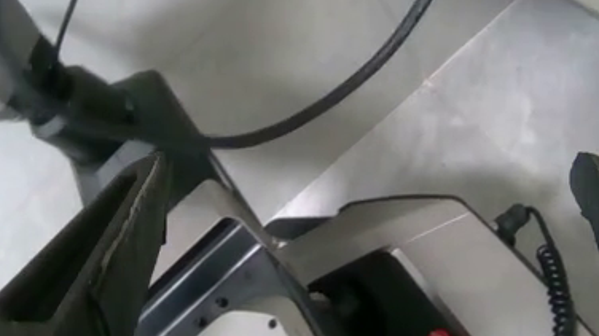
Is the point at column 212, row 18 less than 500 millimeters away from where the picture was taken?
No.
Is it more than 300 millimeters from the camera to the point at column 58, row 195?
Yes.
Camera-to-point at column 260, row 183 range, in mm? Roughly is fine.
943 millimeters.
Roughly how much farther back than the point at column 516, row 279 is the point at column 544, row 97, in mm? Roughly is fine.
295 millimeters.
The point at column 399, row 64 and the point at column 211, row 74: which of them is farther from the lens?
The point at column 399, row 64.
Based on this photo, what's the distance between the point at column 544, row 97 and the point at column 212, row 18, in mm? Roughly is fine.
523 millimeters.
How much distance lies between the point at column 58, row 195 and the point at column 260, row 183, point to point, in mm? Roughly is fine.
324 millimeters.
